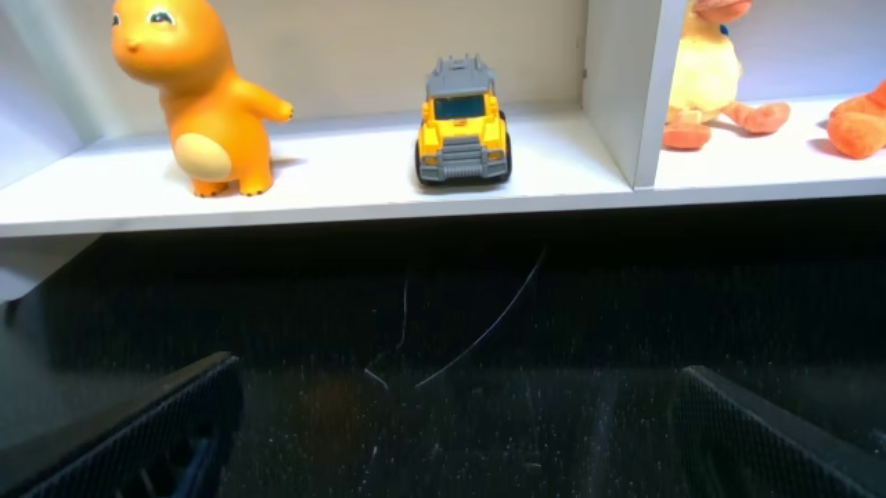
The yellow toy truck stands 2.8 inches high.
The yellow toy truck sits 11.0 inches from the camera.
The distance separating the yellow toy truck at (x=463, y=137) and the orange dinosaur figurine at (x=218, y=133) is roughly 6.6 inches.
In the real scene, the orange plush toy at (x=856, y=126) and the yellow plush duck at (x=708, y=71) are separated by 3.7 inches, point to point.
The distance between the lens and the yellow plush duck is 12.4 inches.
